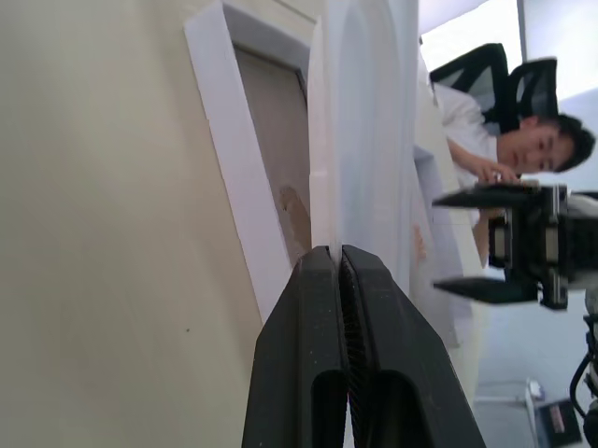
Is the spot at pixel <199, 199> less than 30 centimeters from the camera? yep
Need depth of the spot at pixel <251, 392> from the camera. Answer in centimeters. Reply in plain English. From where the picture was taken, the spot at pixel <251, 392> is about 5.9 centimeters away.
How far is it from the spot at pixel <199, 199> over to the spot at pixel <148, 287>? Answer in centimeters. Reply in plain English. The straight-line distance between the spot at pixel <199, 199> and the spot at pixel <148, 287> is 4.0 centimeters.
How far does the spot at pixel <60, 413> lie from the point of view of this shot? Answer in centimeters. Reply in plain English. The distance between the lens and the spot at pixel <60, 413> is 8.6 centimeters.
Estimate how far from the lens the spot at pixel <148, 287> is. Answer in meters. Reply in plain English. In camera coordinates, the spot at pixel <148, 287> has a depth of 0.112 meters.
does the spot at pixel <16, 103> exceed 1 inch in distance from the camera yep
